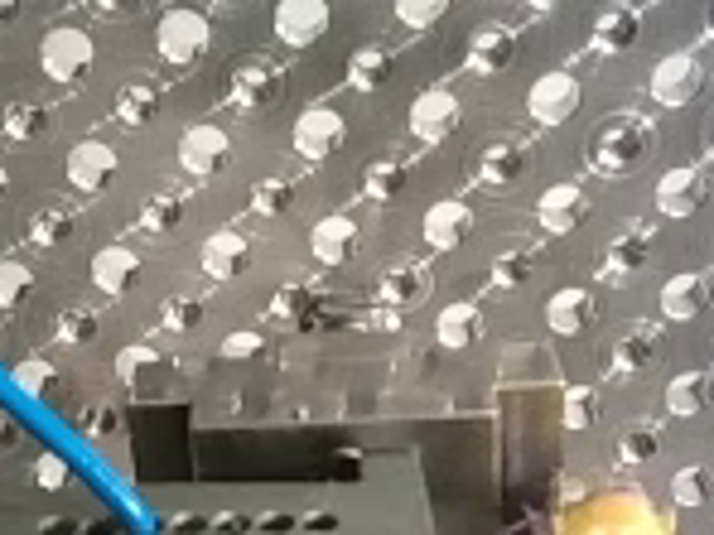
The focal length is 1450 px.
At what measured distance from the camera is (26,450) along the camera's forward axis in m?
0.297

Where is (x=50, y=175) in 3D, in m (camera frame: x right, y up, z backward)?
(-0.058, 0.017, -0.272)

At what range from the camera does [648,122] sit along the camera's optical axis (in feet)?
0.902

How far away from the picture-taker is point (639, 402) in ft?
0.979

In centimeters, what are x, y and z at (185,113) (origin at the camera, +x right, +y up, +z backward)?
(-3.2, 2.9, -26.9)

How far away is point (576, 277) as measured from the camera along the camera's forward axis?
287 mm

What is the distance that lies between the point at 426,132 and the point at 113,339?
0.074 m

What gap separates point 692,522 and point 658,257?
6.3 cm

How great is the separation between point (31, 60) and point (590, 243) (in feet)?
0.365

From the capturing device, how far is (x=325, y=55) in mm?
266

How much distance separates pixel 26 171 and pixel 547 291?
0.104 m

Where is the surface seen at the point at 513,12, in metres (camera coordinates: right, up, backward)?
(0.028, 0.045, -0.264)

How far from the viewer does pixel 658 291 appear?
0.289 metres

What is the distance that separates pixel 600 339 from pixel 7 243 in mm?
118

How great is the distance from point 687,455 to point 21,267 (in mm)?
141

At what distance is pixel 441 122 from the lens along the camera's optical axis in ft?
0.893

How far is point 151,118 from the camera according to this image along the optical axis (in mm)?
269

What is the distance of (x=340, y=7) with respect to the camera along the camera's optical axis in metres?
0.262
